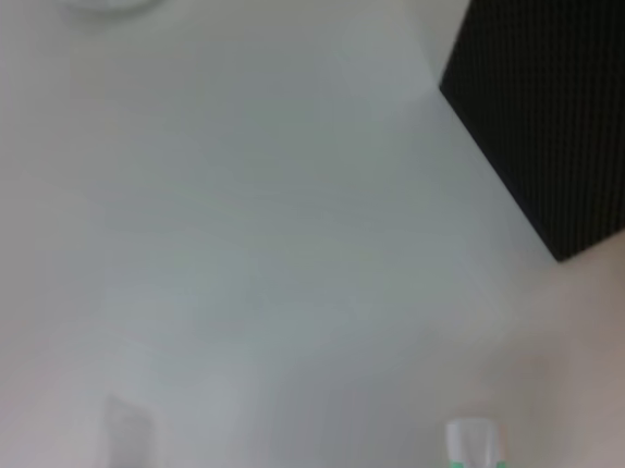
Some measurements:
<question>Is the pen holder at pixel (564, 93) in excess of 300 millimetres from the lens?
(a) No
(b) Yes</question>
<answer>a</answer>
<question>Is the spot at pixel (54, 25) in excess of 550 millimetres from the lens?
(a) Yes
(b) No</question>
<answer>b</answer>
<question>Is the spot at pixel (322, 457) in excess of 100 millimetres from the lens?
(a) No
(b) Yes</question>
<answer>b</answer>
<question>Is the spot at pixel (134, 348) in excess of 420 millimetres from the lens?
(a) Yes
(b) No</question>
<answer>b</answer>
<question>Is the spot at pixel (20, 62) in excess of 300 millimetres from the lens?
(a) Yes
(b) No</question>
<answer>b</answer>
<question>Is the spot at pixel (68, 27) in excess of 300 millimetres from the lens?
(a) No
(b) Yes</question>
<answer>a</answer>
